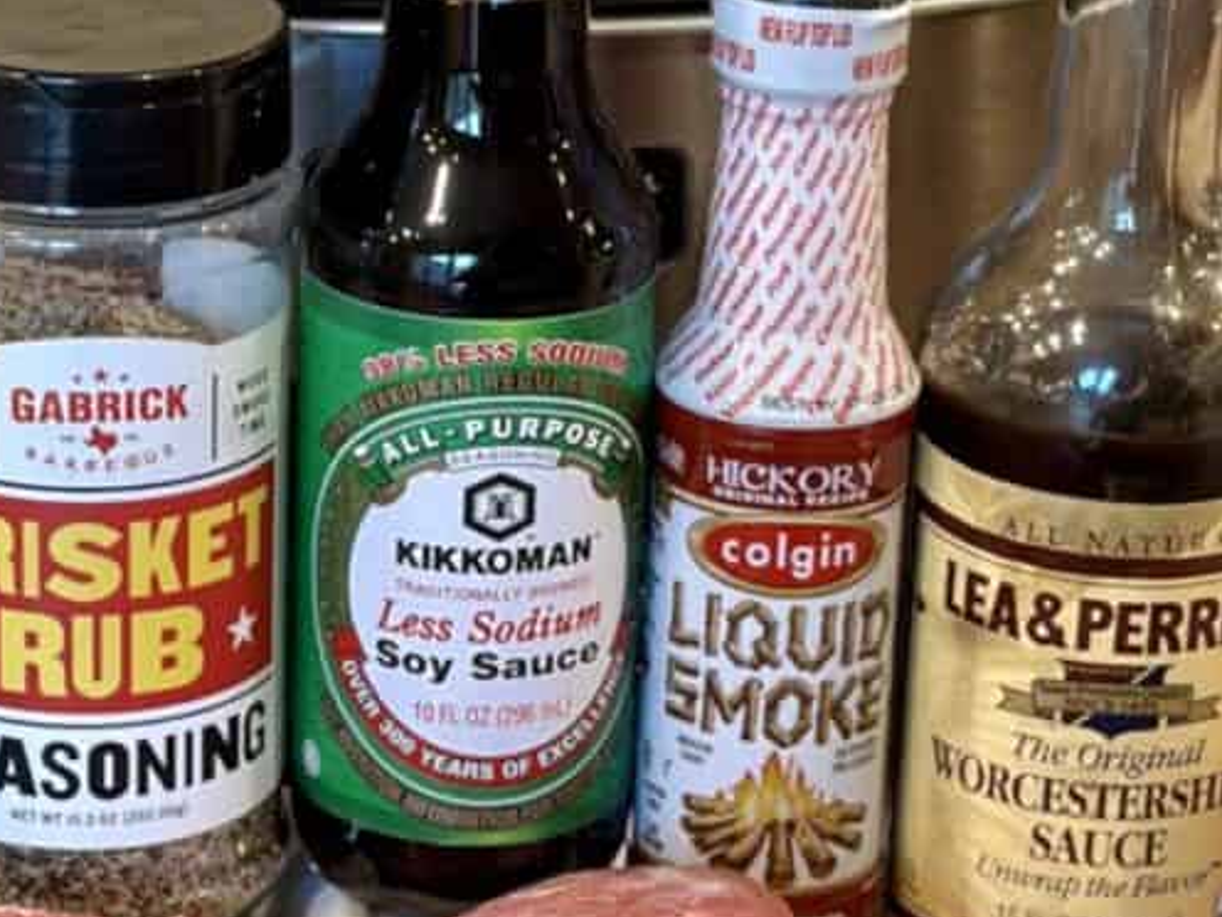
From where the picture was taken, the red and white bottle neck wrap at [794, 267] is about 35.0 in away.
